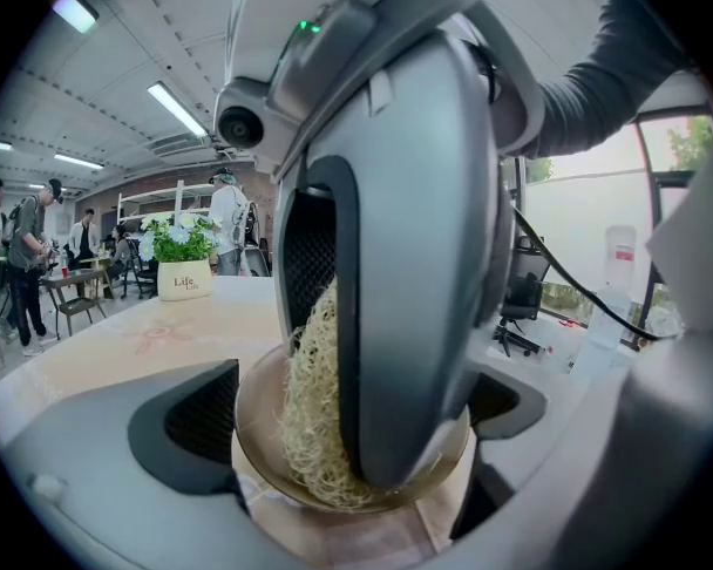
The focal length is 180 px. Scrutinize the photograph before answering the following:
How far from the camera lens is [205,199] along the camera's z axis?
2512 millimetres

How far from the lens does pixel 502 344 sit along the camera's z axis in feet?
5.012

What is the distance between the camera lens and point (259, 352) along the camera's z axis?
0.588ft

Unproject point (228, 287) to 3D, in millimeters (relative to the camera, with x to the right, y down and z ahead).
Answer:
(-328, 10, 397)

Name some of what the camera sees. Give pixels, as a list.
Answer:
- flower pot [183, 280]

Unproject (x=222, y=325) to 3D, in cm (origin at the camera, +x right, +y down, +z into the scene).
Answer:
(-19.6, 6.1, 22.1)

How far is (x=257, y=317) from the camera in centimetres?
26.5

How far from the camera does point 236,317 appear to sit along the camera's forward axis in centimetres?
25.3

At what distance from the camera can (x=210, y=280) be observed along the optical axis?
34.1 cm

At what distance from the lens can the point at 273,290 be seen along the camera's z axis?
0.420 m

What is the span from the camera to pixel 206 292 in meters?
0.324
